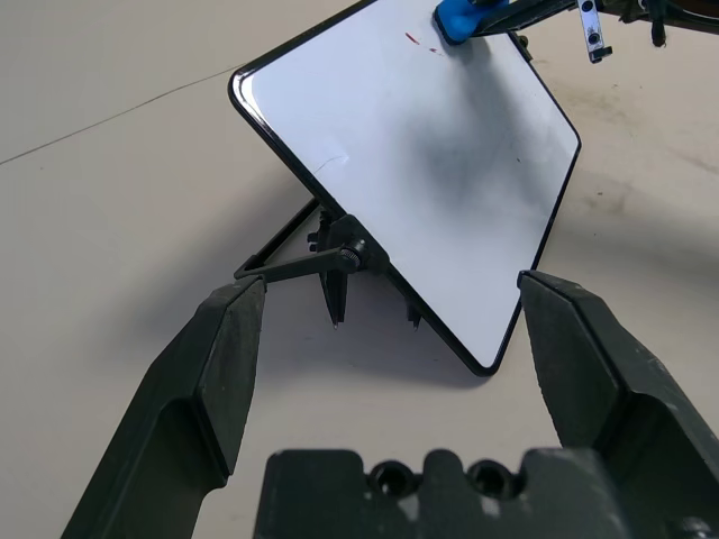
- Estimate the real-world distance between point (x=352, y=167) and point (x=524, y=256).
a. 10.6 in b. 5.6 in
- b. 5.6 in
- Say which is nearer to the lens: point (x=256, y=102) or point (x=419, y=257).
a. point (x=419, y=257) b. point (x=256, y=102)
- b. point (x=256, y=102)
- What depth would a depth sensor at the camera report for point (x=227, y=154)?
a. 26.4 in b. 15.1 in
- b. 15.1 in
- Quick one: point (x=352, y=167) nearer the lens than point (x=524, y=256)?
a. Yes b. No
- a. Yes
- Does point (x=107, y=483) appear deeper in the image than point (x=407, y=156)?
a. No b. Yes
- a. No
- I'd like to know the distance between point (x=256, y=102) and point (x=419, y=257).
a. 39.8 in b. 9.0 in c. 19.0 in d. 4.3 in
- d. 4.3 in
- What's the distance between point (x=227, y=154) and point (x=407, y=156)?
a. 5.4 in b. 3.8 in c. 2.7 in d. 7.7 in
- d. 7.7 in
